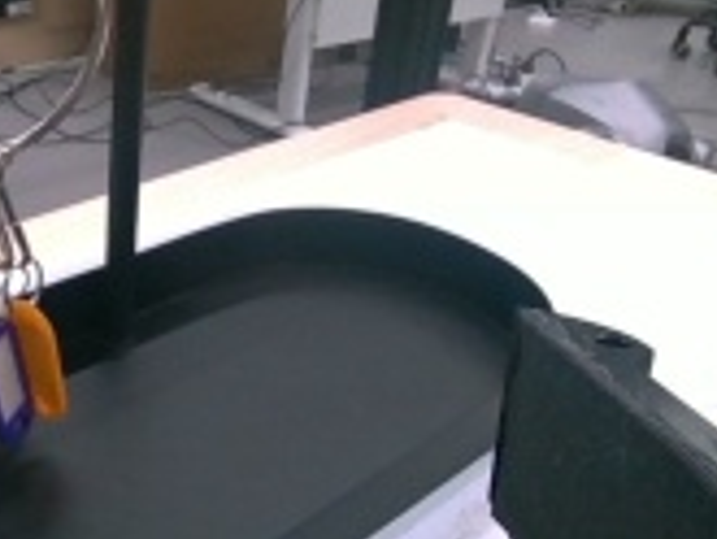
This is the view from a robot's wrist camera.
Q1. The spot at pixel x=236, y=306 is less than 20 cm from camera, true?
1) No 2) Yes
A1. 1

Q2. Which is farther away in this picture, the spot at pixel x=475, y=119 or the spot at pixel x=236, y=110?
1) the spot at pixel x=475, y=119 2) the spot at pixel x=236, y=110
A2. 2

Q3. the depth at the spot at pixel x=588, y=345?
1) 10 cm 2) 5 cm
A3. 1

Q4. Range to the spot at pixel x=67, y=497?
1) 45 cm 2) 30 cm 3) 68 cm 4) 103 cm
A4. 2

